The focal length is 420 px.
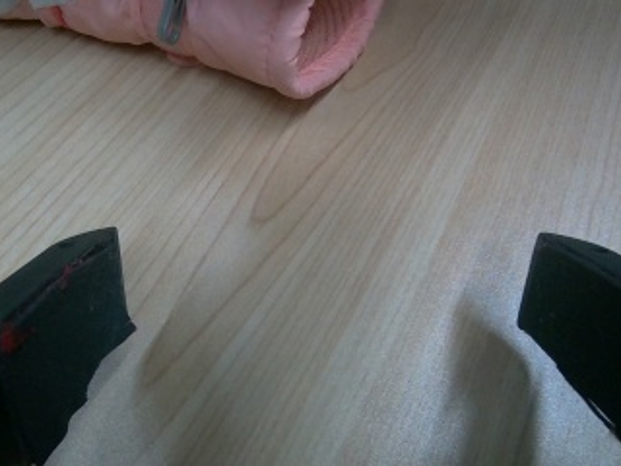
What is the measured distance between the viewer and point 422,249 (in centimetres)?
11.5

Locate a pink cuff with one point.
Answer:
(299,43)

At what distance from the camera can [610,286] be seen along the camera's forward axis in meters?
0.069

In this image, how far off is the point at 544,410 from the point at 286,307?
62 mm

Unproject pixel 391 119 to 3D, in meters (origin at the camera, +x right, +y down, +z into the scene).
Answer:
(0.026, -0.037, 0.138)

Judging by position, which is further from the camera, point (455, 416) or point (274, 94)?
point (274, 94)

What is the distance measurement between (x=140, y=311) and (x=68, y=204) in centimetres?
4.4

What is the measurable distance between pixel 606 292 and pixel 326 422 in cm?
5.9

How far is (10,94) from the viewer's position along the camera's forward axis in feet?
0.477

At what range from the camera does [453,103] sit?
142 millimetres

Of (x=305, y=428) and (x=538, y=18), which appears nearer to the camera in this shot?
(x=305, y=428)

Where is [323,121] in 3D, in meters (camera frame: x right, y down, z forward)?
(0.004, -0.036, 0.138)

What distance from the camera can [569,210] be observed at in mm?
121

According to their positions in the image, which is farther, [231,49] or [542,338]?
[231,49]

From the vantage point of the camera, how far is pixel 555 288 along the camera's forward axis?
0.265ft

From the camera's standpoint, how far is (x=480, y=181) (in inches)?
4.96

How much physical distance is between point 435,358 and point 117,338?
7.2 centimetres

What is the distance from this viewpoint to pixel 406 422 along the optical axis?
3.69 inches
